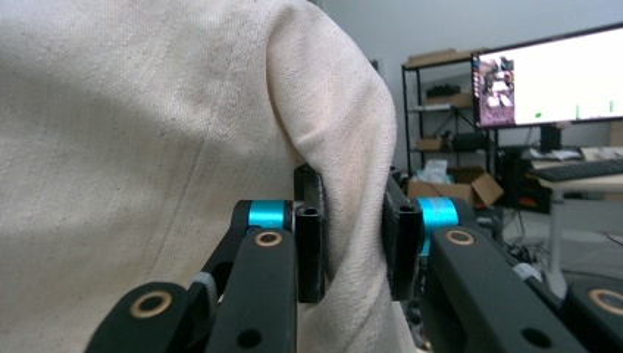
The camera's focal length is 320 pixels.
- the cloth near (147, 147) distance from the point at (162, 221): 34 millimeters
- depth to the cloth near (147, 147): 142 millimeters
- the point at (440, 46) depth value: 3006 millimeters
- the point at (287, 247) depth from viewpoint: 68 millimeters
